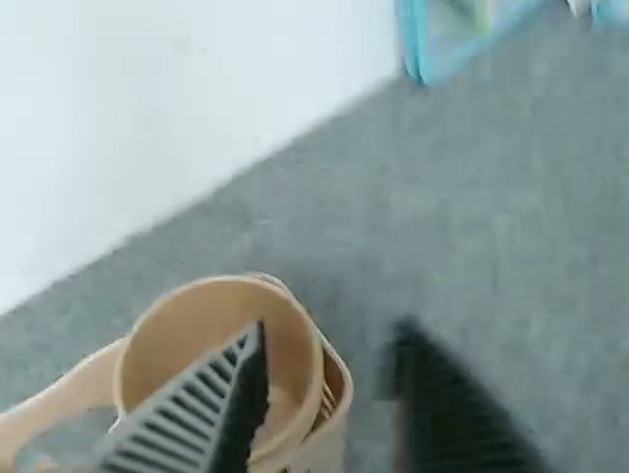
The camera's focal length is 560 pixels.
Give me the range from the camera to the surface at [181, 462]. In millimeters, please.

86 millimeters.

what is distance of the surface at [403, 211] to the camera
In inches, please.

16.1 inches.

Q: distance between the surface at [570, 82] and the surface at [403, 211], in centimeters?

19.8 centimeters.

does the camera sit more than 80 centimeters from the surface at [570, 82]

No.

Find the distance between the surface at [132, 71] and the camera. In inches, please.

15.8 inches.

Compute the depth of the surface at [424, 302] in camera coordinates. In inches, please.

14.4 inches.

